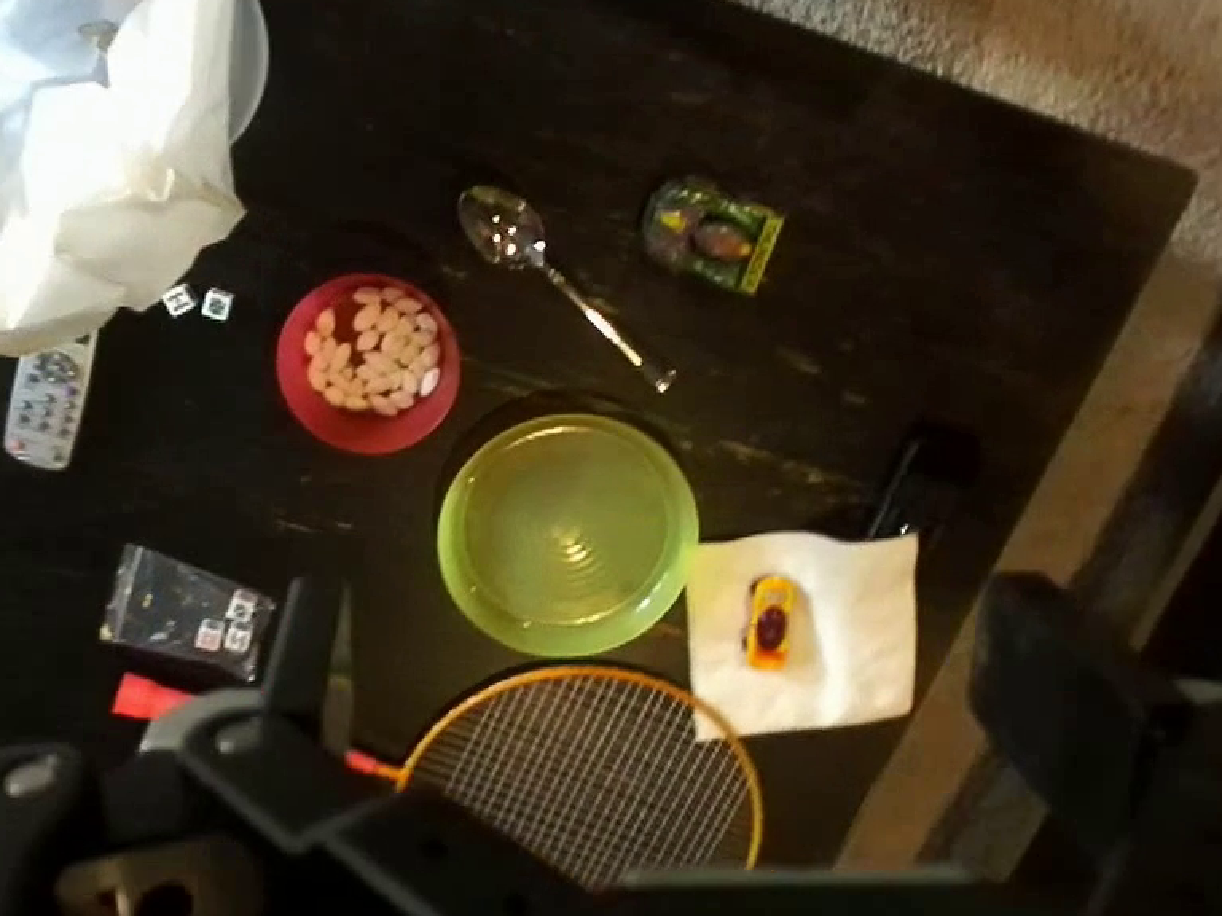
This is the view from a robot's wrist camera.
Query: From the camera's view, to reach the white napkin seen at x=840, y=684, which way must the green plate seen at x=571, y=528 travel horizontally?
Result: right
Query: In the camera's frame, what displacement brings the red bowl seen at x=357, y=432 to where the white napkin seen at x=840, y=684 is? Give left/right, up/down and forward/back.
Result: 14.2 inches to the right, 7.4 inches down and 2.5 inches forward
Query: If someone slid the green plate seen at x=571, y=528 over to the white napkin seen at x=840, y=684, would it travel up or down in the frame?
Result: down
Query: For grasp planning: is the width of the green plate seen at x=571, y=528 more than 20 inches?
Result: no
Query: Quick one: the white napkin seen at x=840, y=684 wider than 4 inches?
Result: yes
